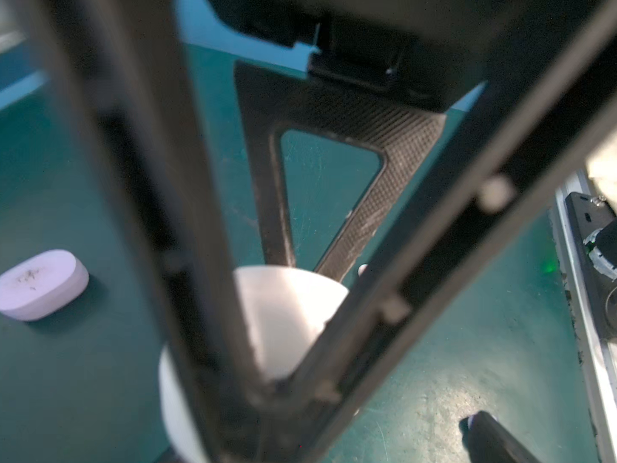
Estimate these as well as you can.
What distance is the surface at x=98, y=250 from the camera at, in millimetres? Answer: Maybe 293 millimetres.
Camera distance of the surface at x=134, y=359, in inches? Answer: It's 9.0 inches away.
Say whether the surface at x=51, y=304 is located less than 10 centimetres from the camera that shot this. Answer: no
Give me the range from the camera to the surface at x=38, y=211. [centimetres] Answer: I'd estimate 32.3 centimetres.
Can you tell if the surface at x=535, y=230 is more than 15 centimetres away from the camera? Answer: yes
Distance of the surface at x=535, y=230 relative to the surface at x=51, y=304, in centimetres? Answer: 48.7 centimetres
